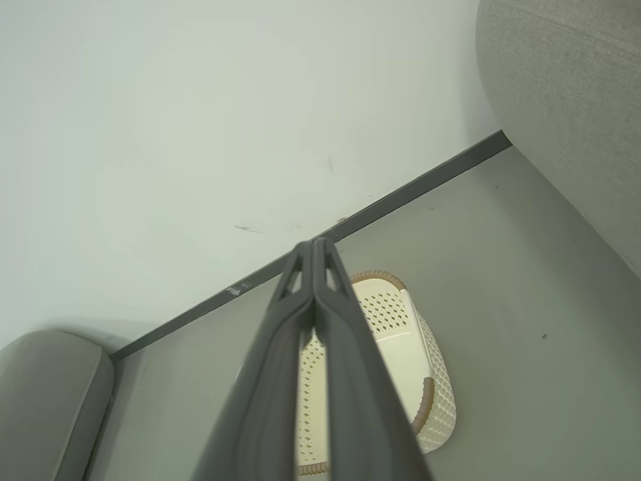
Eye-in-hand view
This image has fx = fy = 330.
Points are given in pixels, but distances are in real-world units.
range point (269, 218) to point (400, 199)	300 millimeters
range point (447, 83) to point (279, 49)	283 millimeters
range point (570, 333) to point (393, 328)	235 millimeters
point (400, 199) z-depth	733 millimeters
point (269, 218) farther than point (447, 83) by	206 millimeters
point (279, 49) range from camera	501 millimeters
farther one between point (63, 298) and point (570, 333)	point (63, 298)
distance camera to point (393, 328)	551 millimeters
